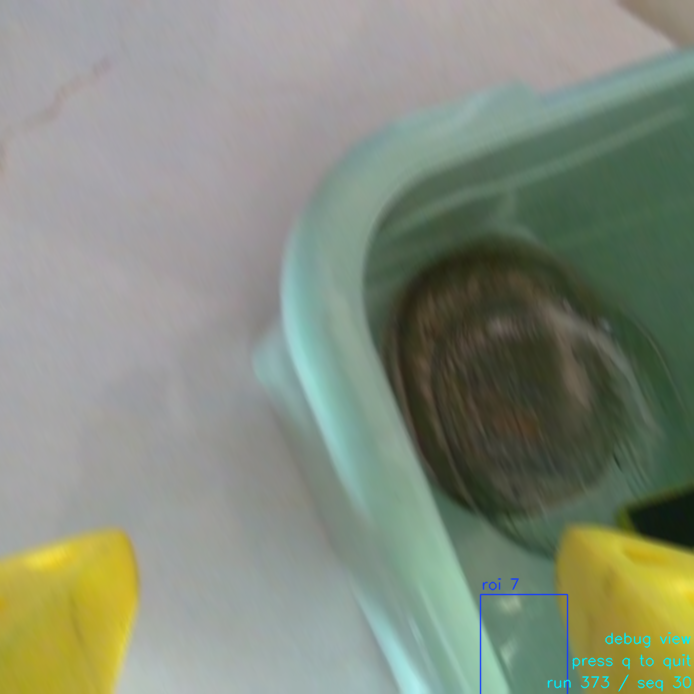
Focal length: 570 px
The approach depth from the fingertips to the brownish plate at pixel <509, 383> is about 20.2 centimeters.
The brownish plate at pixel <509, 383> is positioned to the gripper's right.
